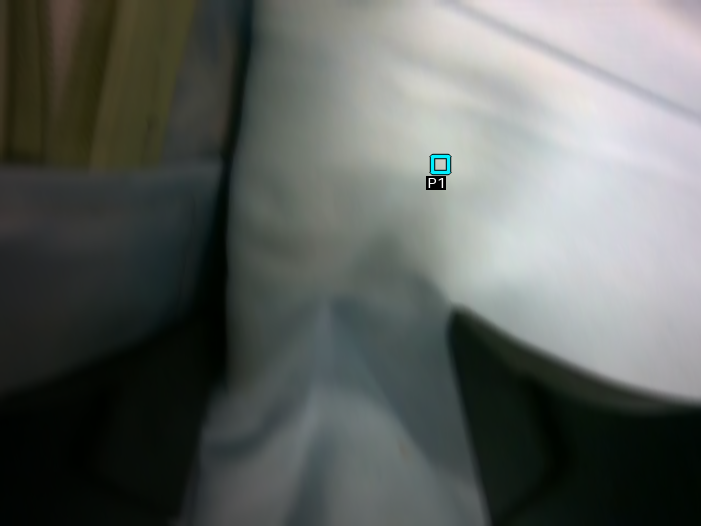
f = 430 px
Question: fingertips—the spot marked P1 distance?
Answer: about 6.3 centimeters

